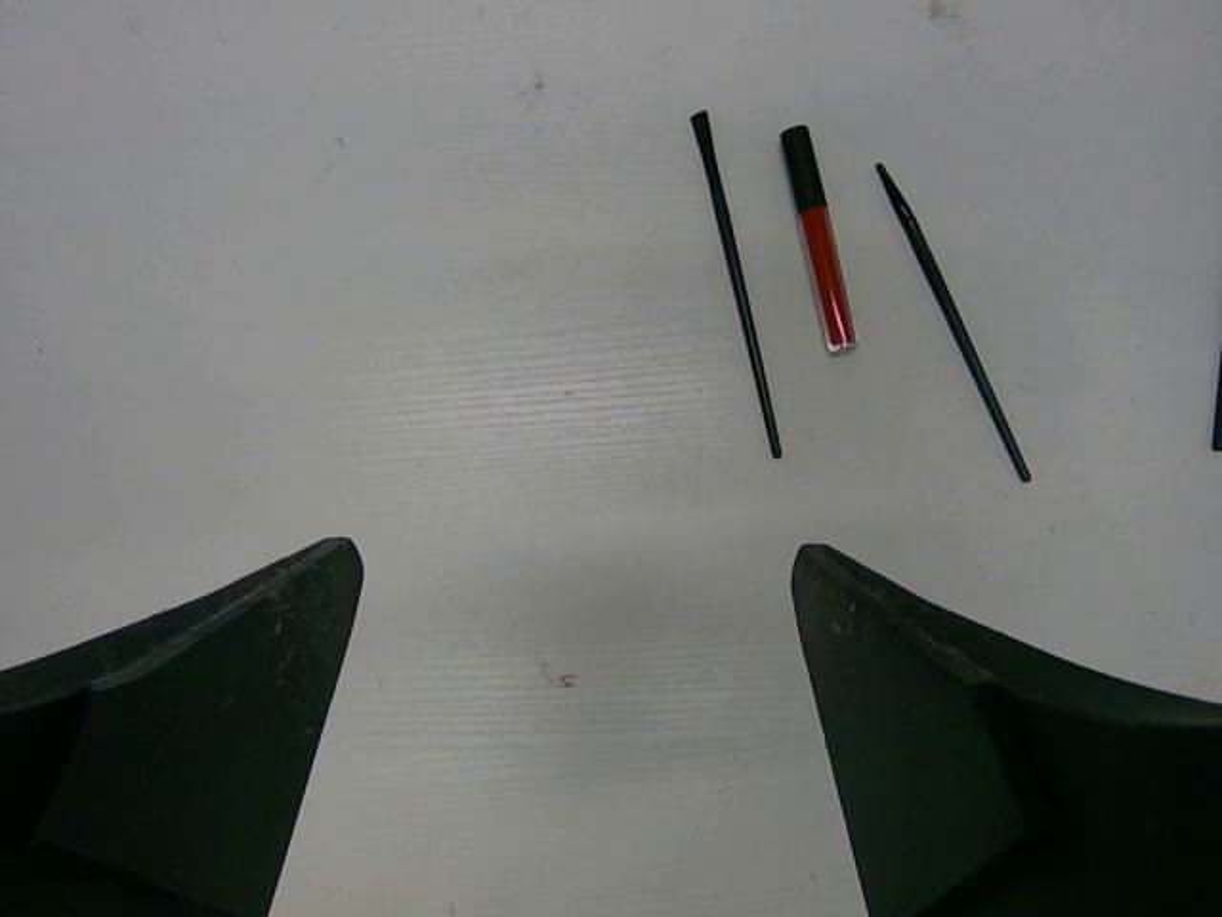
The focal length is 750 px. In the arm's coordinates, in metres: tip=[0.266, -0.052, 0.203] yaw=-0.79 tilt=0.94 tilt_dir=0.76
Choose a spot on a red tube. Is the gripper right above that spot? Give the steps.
Red tube: at (821, 239)
Going straight down, the gripper lands at: (581, 533)
Error right in the picture ≈ 0.108 m
Error up in the picture ≈ 0.130 m
Picture right, in the arm's axes = (cos(yaw), sin(yaw)) = (cos(-0.79), sin(-0.79)) = (0.704, -0.710)
Picture up, in the arm's axes = (-sin(yaw), cos(yaw)) = (0.710, 0.704)
Move = error right · picture right + error up · picture up = 0.108 · (0.704, -0.710) + 0.130 · (0.710, 0.704) = (0.168, 0.015) m
New position = tip + move = (0.266, -0.052) + (0.168, 0.015) = (0.434, -0.037) m
Length of the move = √(0.168² + 0.015²) = 0.169 m
Lined up (within 0.02 m)? 0.169 ≥ 0.02, so no
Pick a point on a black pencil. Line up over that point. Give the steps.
Black pencil: at (951, 321)
Going straight down, the gripper lands at: (581, 533)
Error right in the picture ≈ 0.169 m
Error up in the picture ≈ 0.096 m
Picture right, in the arm's axes = (cos(yaw), sin(yaw)) = (cos(-0.79), sin(-0.79)) = (0.704, -0.710)
Picture up, in the arm's axes = (-sin(yaw), cos(yaw)) = (0.710, 0.704)
Move = error right · picture right + error up · picture up = 0.169 · (0.704, -0.710) + 0.096 · (0.710, 0.704) = (0.187, -0.052) m
New position = tip + move = (0.266, -0.052) + (0.187, -0.052) = (0.453, -0.104) m
Length of the move = √(0.187² + (-0.052)²) = 0.194 m
Lined up already (within 0.02 m)? 0.194 ≥ 0.02, so no
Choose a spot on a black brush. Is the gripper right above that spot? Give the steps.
Black brush: at (737, 287)
Going straight down, the gripper lands at: (581, 533)
Error right in the picture ≈ 0.070 m
Error up in the picture ≈ 0.111 m
Picture right, in the arm's axes = (cos(yaw), sin(yaw)) = (cos(-0.79), sin(-0.79)) = (0.704, -0.710)
Picture up, in the arm's axes = (-sin(yaw), cos(yaw)) = (0.710, 0.704)
Move = error right · picture right + error up · picture up = 0.070 · (0.704, -0.710) + 0.111 · (0.710, 0.704) = (0.128, 0.028) m
New position = tip + move = (0.266, -0.052) + (0.128, 0.028) = (0.394, -0.024) m
Length of the move = √(0.128² + 0.028²) = 0.131 m
Lined up (within 0.02 m)? 0.131 ≥ 0.02, so no
